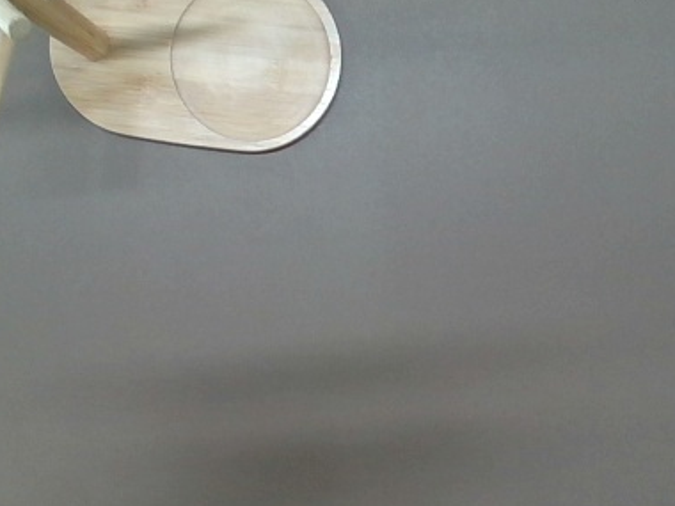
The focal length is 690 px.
what is distance of the rack at pixel (205, 54) to the camera
Give it in inches.
20.5
For this image, determine the depth of pixel (626, 377). Give it in inches.
21.6
How far into the scene is pixel (327, 114), counting from the camera in inches?
21.0
What depth would a depth sensor at the camera report for pixel (73, 300) in inches?
21.3
From the camera, how far is pixel (347, 418) in inches?
21.6
please estimate depth for pixel (659, 45)
Give it in inches.
20.9
distance camera pixel (491, 458)
Give it in inches.
21.7
